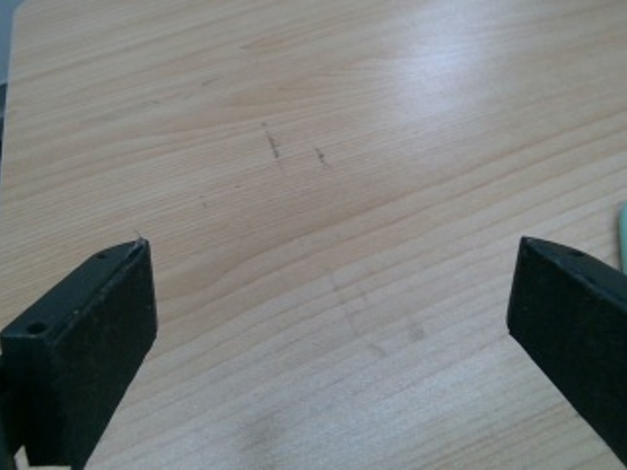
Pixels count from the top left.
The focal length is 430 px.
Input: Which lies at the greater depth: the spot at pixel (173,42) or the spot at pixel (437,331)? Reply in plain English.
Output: Comparing the spot at pixel (173,42) with the spot at pixel (437,331), the object at greater depth is the spot at pixel (173,42).
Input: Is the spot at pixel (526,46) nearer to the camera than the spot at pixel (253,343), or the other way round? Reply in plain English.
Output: Looking at the spot at pixel (253,343) and the spot at pixel (526,46), what sits nearer the lens is the spot at pixel (253,343).
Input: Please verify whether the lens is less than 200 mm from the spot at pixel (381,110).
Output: no
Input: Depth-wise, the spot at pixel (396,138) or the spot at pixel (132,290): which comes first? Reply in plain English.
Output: Checking the spot at pixel (396,138) against the spot at pixel (132,290), the one with less depth is the spot at pixel (132,290).
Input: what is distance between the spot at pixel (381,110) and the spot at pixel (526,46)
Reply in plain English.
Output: The distance separating the spot at pixel (381,110) and the spot at pixel (526,46) is roughly 102 mm.
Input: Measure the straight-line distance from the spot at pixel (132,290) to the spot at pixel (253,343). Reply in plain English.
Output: Taking depth into account, the spot at pixel (132,290) and the spot at pixel (253,343) are 89 mm apart.
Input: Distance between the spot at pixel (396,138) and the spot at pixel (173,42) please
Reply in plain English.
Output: Measured point to point, the spot at pixel (396,138) and the spot at pixel (173,42) are 181 mm apart.
